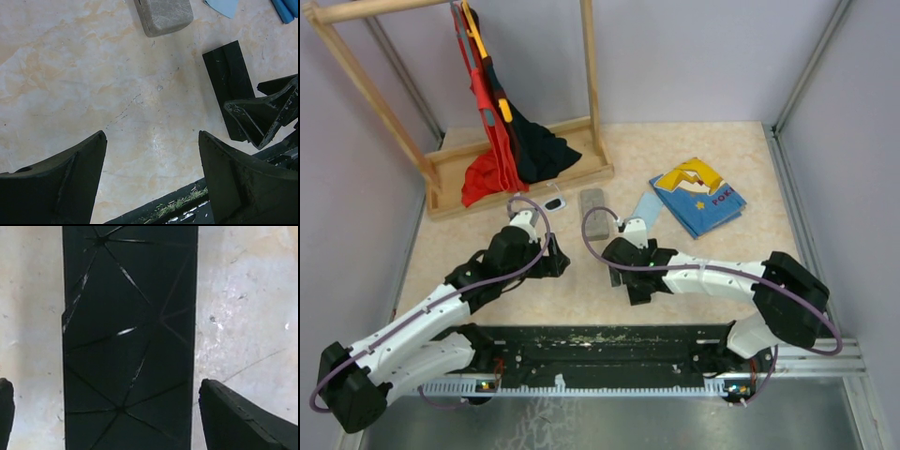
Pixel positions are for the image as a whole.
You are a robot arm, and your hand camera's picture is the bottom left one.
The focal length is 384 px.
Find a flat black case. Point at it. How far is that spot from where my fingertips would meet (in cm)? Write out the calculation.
Where the fingertips would meet: pixel (109, 386), depth ≈ 14.9 cm
Flat black case: pixel (129, 361), depth ≈ 13.9 cm
Ahead = object depth - fingertip depth = 13.9 - 14.9 = -1.0 cm
Right of the fingertips ≈ 0.7 cm
Down from the fingertips ≈ -1.0 cm
Distance = sqrt(ahead^2 + right^2 + down^2) = sqrt((-1.0)^2 + 0.7^2 + (-1.0)^2) = 1.6 cm
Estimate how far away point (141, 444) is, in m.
0.146
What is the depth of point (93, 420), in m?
0.142
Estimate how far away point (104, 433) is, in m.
0.143
